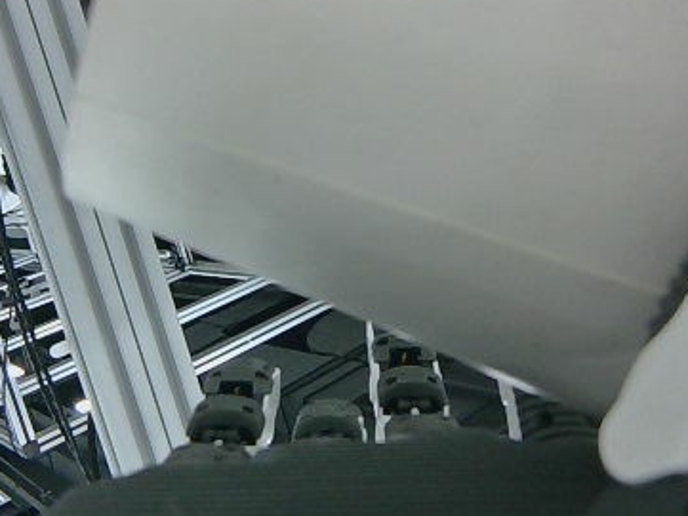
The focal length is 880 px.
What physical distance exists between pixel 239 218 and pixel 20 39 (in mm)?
395

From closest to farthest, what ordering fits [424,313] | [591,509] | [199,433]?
[591,509] → [424,313] → [199,433]

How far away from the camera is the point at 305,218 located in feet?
0.42

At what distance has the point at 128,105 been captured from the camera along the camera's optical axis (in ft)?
0.44

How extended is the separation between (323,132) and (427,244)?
21 millimetres

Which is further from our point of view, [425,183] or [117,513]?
[425,183]

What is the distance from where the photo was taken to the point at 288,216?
0.13 meters

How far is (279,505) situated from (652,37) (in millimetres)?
68

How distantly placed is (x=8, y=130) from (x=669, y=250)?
44.7 cm

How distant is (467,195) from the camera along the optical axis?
4.47 inches

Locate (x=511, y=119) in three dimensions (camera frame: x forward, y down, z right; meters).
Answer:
(0.109, -0.017, 0.021)

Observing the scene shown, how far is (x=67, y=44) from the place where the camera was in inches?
19.21

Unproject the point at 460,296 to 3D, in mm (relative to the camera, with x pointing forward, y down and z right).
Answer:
(122, 5, 16)

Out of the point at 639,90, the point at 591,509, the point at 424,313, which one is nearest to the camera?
the point at 591,509

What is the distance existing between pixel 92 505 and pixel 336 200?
0.172 ft

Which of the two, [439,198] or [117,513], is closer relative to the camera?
[117,513]

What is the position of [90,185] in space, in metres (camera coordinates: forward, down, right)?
(0.146, -0.012, -0.042)

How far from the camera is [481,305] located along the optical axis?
122mm

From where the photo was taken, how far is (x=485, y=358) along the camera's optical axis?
130 millimetres

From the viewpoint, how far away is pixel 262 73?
4.78 inches

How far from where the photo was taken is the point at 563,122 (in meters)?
0.11

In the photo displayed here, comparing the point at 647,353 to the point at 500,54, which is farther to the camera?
the point at 500,54

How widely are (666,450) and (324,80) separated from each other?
0.06 m
